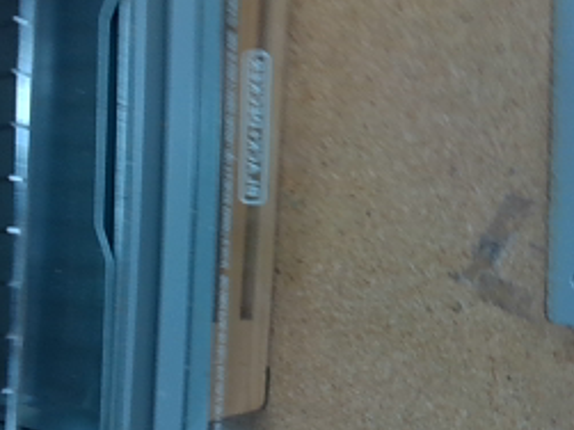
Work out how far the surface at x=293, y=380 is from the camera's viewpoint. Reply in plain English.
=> Approximately 13.2 inches.
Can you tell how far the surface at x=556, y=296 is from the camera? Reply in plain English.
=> It's roughly 8.2 inches from the lens.
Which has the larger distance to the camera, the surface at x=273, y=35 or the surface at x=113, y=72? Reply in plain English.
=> It's the surface at x=273, y=35.
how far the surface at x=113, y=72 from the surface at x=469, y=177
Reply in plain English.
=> 6.1 inches
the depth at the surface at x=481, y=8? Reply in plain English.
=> Depth: 11.5 inches.
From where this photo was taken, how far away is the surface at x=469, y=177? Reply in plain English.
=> Its depth is about 11.4 inches.
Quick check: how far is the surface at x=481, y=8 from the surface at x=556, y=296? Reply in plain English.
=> About 5.5 inches.
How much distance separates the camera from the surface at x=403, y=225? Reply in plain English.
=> Estimated at 12.1 inches.
